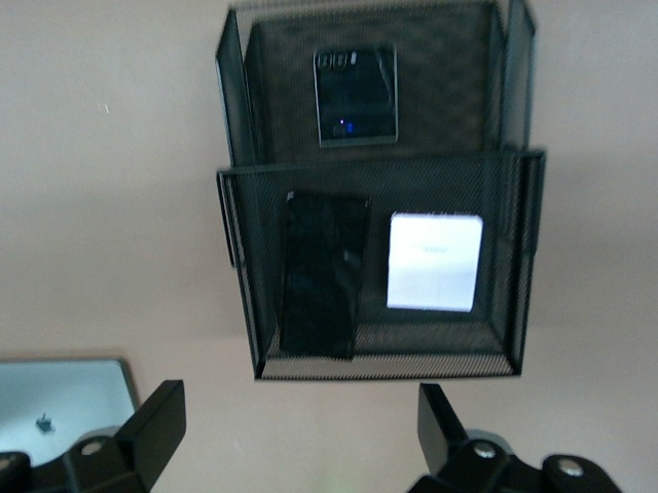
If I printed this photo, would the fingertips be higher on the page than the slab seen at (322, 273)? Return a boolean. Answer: False
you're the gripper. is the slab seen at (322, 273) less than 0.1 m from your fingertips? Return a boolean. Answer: False
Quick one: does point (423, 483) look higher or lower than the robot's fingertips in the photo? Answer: Lower
